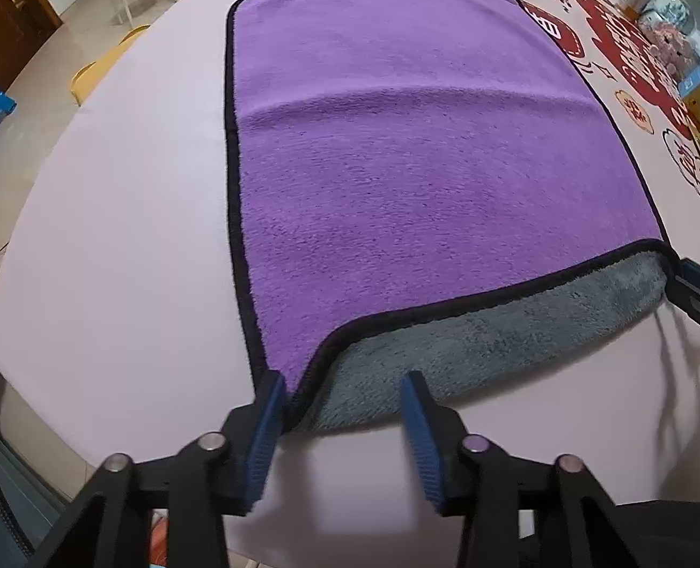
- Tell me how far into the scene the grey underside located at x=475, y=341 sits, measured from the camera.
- 13.0 centimeters
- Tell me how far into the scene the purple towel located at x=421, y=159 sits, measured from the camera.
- 16.0 centimeters
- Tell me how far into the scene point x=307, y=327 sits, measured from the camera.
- 13.9 centimeters
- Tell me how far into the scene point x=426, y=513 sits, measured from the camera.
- 12.7 centimeters
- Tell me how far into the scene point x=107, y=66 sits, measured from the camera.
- 17.9 centimeters
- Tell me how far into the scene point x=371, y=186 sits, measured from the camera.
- 15.5 centimeters
